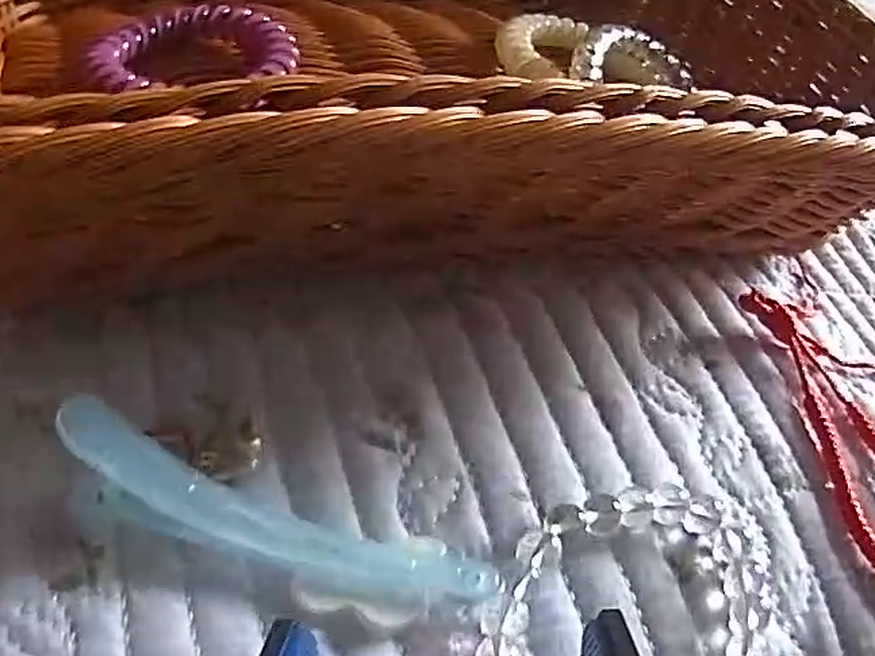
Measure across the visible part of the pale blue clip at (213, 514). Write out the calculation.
Real span ≈ 6.3 cm
Opposite edges: (75, 457), (431, 606)
Apparent span = √((431 - 75)² + (606 - 457)²) = 386 px
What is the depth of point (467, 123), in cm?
12.0
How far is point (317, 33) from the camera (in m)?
0.221
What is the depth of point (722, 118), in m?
0.146
